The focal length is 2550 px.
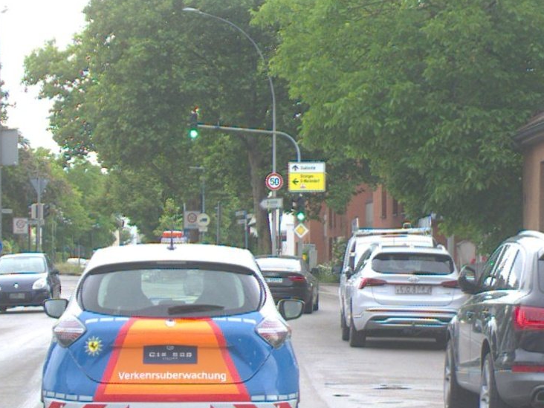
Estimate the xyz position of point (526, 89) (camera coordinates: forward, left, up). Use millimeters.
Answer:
(51829, -5163, 2308)

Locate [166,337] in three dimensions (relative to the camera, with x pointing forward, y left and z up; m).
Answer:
(15.93, 0.66, -0.83)

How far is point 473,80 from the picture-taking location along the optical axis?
51450 mm

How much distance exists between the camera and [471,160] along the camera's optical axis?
5135 cm

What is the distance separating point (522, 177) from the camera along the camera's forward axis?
51281 mm

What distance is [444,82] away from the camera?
53211 millimetres

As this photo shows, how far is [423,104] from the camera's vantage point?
51463 mm

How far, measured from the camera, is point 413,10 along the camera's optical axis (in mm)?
53649

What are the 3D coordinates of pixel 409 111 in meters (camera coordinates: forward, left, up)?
(51.76, -2.79, 1.85)

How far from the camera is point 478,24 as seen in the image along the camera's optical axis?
5027cm

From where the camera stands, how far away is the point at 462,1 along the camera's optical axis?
5134 centimetres

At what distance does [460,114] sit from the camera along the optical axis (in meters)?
51.5
